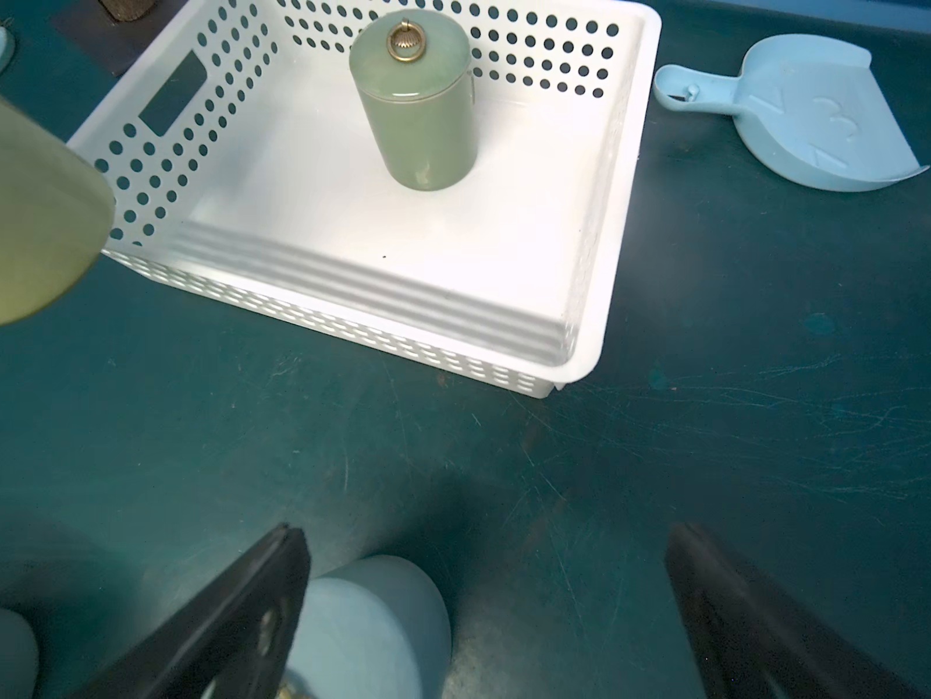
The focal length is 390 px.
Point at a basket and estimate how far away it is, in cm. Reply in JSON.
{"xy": [265, 214], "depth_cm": 32.1}
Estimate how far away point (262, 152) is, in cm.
34.4
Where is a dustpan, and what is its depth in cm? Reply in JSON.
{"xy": [803, 103], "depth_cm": 33.3}
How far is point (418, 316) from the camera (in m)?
0.28
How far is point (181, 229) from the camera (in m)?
0.31
